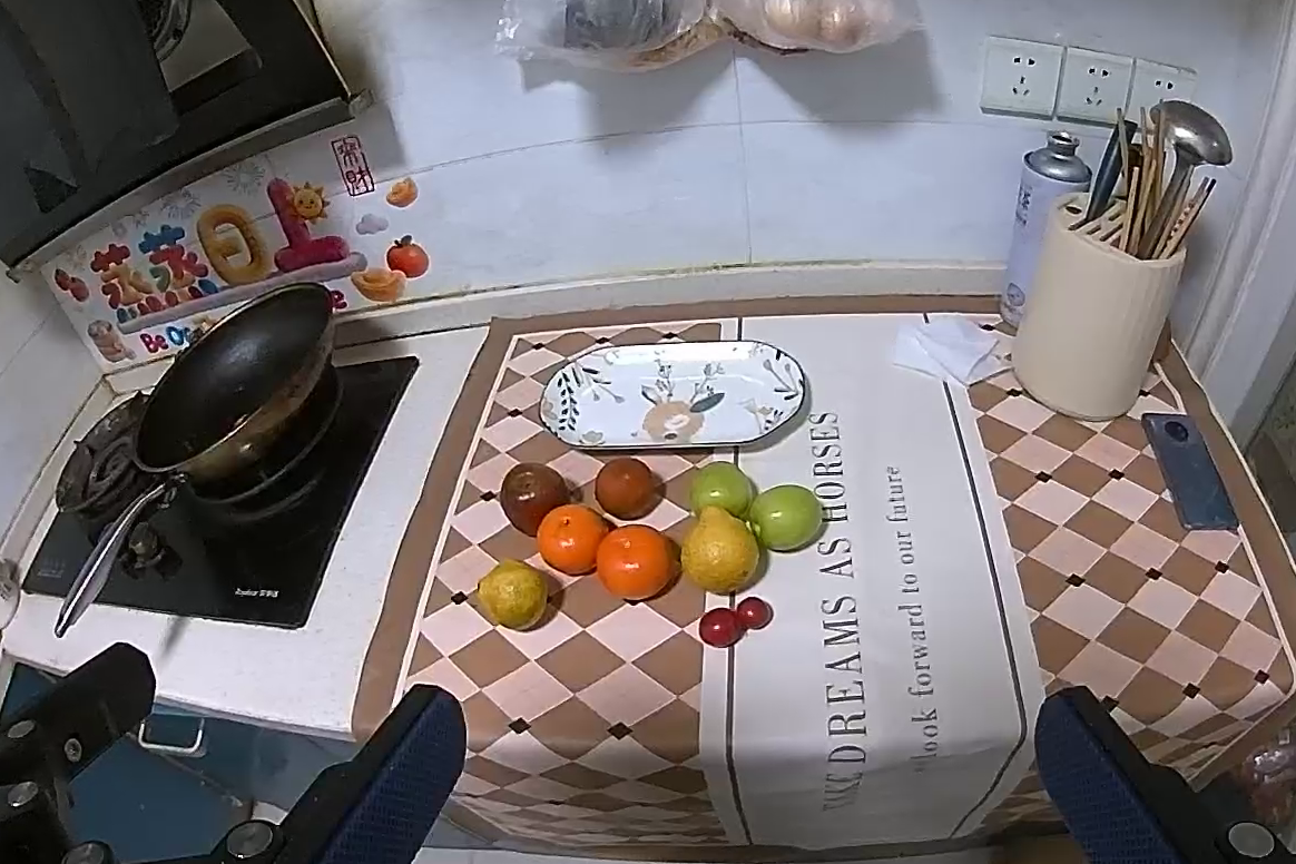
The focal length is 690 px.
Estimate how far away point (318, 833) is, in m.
0.069
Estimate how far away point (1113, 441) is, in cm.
65.4
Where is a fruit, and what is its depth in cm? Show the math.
Location: (635, 562)
Opposite edges: (595, 563), (680, 563)
Apparent span = 680 - 595 = 85 px
Physical span ≈ 7.1 cm
Distance = focal length · physical span / apparent span = 690 · 7.1 / 85 = 57.6 cm
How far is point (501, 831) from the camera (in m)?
0.679
